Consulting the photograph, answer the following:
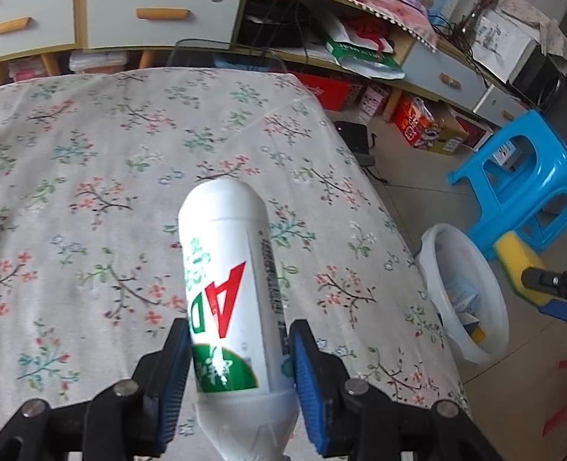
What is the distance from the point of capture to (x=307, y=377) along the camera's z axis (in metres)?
0.084

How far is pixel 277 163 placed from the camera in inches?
12.37

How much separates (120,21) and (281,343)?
2.585 ft

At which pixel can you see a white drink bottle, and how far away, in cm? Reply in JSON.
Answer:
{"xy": [230, 297], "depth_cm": 10.2}

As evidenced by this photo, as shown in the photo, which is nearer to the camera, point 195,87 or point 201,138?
point 201,138

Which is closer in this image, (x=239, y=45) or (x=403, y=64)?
(x=239, y=45)

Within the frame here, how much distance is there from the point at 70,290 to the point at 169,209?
10.3 cm

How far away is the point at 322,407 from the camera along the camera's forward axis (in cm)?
7.0

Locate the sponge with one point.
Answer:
[514, 261]

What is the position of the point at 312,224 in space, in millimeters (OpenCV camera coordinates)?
(26, -6, 283)

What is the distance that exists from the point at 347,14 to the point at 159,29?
599 millimetres

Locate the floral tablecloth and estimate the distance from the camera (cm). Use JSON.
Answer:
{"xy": [21, 246], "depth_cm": 17.9}

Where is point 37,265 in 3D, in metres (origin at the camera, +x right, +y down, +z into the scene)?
(-0.179, 0.023, 0.178)

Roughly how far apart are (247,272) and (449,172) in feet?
4.109

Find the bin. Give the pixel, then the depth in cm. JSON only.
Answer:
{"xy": [465, 291], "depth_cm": 37.6}

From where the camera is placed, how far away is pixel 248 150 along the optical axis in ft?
1.024

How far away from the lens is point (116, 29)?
1.844 ft

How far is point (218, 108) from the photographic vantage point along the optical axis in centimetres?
34.0

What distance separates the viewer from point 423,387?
0.223 m

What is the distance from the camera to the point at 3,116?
23.2 cm

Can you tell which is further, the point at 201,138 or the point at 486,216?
the point at 486,216
